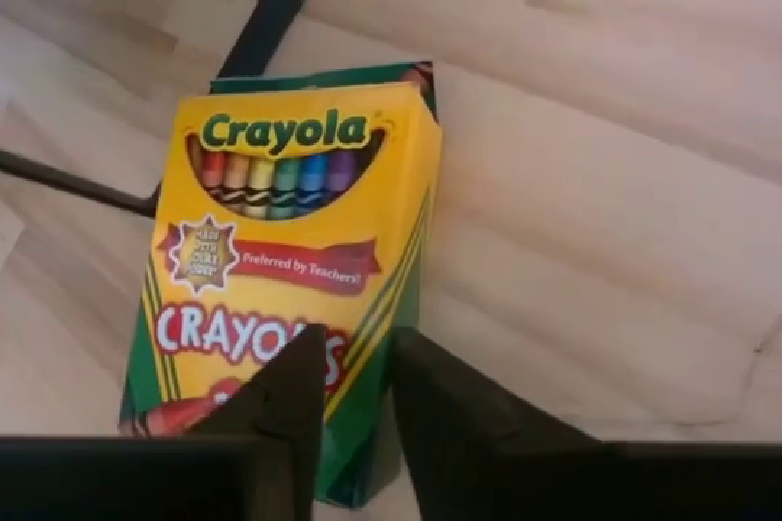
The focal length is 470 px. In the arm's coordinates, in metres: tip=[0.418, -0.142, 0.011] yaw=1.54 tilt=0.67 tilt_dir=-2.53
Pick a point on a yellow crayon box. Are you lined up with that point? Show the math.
Yellow crayon box: pixel (284, 246)
Where the gripper would land if lowered straight down: (367, 343)
Offset right in the picture ≈ -0.019 m
Offset up in the picture ≈ 0.023 m
Picture right, in the arm's axes = (cos(yaw), sin(yaw)) = (cos(1.54), sin(1.54)) = (0.031, 1.000)
Picture up, in the arm's axes = (-sin(yaw), cos(yaw)) = (-1.000, 0.031)
Move = offset right * picture right + offset up * picture up = -0.019 * (0.031, 1.000) + 0.023 * (-1.000, 0.031) = (-0.024, -0.018) m
Goal = tip + move = (0.418, -0.142) + (-0.024, -0.018) = (0.394, -0.160) m
Distance to move = sqrt((-0.024)^2 + (-0.018)^2) = 0.030 m
Lined up (within 0.02 m)? 0.030 >= 0.02, so no
